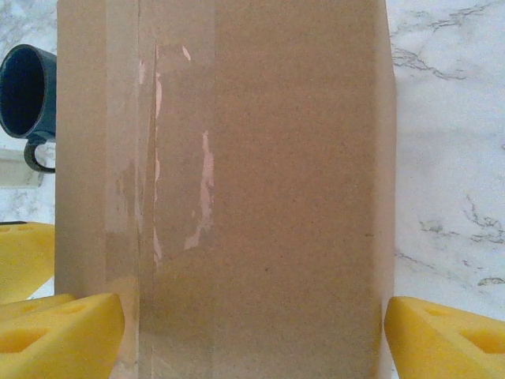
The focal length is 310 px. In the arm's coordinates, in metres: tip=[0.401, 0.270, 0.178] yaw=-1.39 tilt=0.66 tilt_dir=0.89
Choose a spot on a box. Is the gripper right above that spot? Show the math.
Box: at (225, 178)
Going straight down, the gripper lands at: (254, 311)
Error right in the image ≈ -0.007 m
Error up in the image ≈ 0.041 m
Image right, in the arm's axes = (cos(yaw), sin(yaw)) = (cos(-1.39), sin(-1.39)) = (0.180, -0.984)
Image up, in the arm's axes = (-sin(yaw), cos(yaw)) = (0.984, 0.180)
Move = error right × image right + error up × image up = -0.007 × (0.180, -0.984) + 0.041 × (0.984, 0.180) = (0.039, 0.014) m
New position = tip + move = (0.401, 0.270) + (0.039, 0.014) = (0.440, 0.284) m
Length of the move = √(0.039² + 0.014²) = 0.041 m
Lined up (within 0.02 m)? 0.041 ≥ 0.02, so no
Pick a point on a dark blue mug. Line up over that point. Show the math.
Dark blue mug: at (28, 67)
Going straight down, the gripper lands at: (254, 311)
Error right in the image ≈ -0.307 m
Error up in the image ≈ 0.179 m
Image right, in the arm's axes = (cos(yaw), sin(yaw)) = (cos(-1.39), sin(-1.39)) = (0.180, -0.984)
Image up, in the arm's axes = (-sin(yaw), cos(yaw)) = (0.984, 0.180)
Move = error right × image right + error up × image up = -0.307 × (0.180, -0.984) + 0.179 × (0.984, 0.180) = (0.121, 0.334) m
New position = tip + move = (0.401, 0.270) + (0.121, 0.334) = (0.522, 0.604) m
Length of the move = √(0.121² + 0.334²) = 0.355 m
Lined up before moving (within 0.02 m)? 0.355 ≥ 0.02, so no
